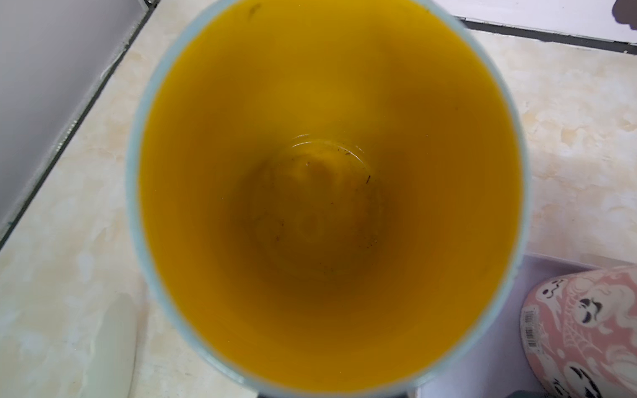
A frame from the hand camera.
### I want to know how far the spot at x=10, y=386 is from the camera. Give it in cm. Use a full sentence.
The picture puts the spot at x=10, y=386 at a depth of 21 centimeters.

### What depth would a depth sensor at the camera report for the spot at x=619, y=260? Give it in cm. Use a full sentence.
The camera sees the spot at x=619, y=260 at a depth of 22 centimeters.

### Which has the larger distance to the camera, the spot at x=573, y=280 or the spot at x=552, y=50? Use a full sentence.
Seen from the camera, of the spot at x=573, y=280 and the spot at x=552, y=50 the further one is the spot at x=552, y=50.

